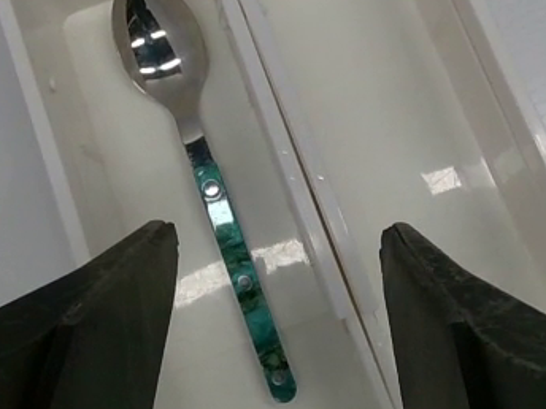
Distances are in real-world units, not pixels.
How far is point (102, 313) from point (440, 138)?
9.26 inches

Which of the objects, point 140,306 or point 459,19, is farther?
point 459,19

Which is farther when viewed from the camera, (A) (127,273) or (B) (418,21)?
(B) (418,21)

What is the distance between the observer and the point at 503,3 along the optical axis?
312 millimetres

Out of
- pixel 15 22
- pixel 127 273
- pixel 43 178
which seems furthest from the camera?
pixel 43 178

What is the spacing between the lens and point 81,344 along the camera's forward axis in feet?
0.299

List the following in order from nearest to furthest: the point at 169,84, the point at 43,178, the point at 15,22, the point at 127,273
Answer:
the point at 127,273 → the point at 15,22 → the point at 169,84 → the point at 43,178

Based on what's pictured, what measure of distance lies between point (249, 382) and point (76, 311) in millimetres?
216

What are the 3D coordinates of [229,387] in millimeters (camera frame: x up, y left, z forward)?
(-85, 20, 297)

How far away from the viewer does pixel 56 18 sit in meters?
0.313

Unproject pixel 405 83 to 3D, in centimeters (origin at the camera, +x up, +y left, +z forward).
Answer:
(6.1, -6.6, 30.6)

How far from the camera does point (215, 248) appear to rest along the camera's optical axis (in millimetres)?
305

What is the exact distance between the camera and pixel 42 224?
12.36 inches

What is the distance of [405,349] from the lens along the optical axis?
0.393 ft

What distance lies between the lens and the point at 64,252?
31.2 centimetres

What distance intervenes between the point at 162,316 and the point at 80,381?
0.160 feet

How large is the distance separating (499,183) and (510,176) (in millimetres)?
16

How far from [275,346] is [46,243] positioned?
0.124 meters

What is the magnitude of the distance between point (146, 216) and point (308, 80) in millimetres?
105

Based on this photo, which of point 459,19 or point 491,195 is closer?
point 459,19

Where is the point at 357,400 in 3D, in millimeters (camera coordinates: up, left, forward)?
(-90, -40, 292)

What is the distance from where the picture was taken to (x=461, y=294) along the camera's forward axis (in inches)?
3.76

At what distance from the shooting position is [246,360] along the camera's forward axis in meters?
0.298
